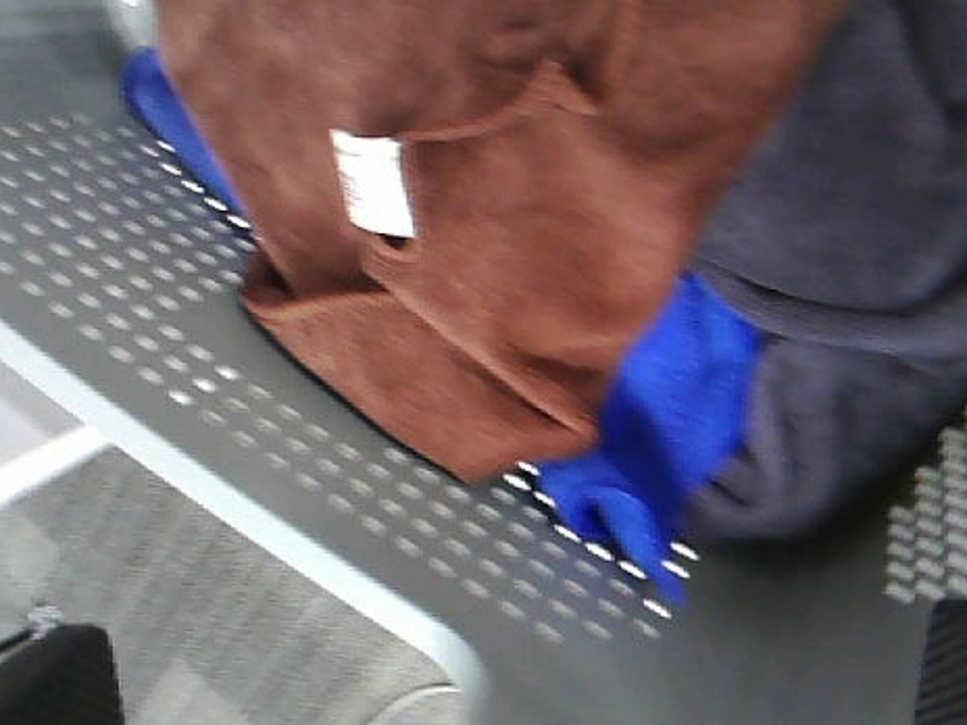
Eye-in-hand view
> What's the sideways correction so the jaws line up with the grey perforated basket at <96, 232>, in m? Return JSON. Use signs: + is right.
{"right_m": -0.123}
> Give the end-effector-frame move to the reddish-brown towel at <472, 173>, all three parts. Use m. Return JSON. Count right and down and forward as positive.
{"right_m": -0.008, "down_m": -0.034, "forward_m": 0.187}
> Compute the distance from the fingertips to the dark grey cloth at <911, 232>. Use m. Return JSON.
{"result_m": 0.173}
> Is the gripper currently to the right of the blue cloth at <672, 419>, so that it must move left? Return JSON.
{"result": false}
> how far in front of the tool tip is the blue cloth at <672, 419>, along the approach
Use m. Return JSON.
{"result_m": 0.175}
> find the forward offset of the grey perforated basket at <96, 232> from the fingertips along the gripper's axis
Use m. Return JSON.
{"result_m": 0.216}
